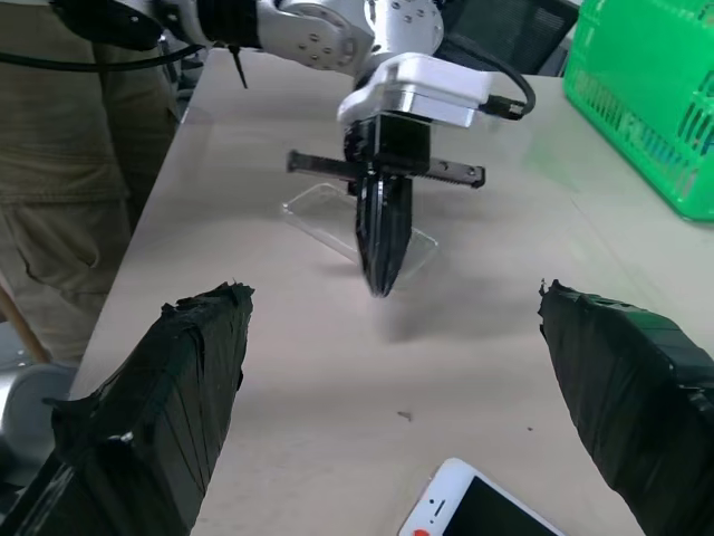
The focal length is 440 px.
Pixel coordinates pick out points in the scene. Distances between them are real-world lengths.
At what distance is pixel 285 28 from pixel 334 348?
0.214 m

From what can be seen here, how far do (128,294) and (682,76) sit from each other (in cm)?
50.0

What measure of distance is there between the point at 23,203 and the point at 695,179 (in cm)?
75.0

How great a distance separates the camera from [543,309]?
10.1cm

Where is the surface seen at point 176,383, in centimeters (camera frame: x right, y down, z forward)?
(-2.5, 1.7, 6.3)

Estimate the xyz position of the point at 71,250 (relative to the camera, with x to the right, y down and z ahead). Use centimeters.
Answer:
(-40.8, -2.3, 63.7)

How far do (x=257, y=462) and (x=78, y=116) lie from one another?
506 mm

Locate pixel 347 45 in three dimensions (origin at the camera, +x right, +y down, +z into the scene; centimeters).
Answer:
(-0.2, -14.7, 28.9)

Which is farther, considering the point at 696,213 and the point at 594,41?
the point at 594,41

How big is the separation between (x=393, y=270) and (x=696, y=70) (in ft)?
1.142

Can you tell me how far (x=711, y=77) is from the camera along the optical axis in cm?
36.7

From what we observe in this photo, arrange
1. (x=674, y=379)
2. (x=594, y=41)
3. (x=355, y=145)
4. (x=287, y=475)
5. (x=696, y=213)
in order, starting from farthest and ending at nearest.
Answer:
(x=594, y=41) → (x=696, y=213) → (x=355, y=145) → (x=287, y=475) → (x=674, y=379)

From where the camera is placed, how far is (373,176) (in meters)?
0.262

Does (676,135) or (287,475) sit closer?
(287,475)

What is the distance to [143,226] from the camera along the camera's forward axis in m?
0.332

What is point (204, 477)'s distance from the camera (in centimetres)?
7.4

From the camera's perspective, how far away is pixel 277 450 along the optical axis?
0.217 meters

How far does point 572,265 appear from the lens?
0.347 m

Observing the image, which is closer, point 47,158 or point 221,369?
point 221,369

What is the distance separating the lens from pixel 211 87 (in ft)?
1.788

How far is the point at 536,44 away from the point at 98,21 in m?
0.875

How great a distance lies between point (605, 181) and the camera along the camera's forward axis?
45.4 centimetres

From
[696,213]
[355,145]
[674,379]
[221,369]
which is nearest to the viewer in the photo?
[674,379]
